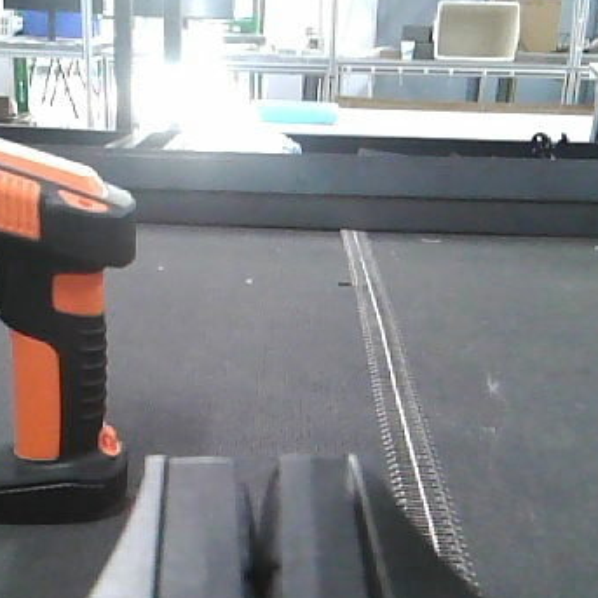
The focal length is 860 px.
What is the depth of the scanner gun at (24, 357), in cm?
40.1
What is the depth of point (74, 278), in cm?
38.7
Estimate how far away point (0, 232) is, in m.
0.36
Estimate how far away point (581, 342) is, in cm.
66.3
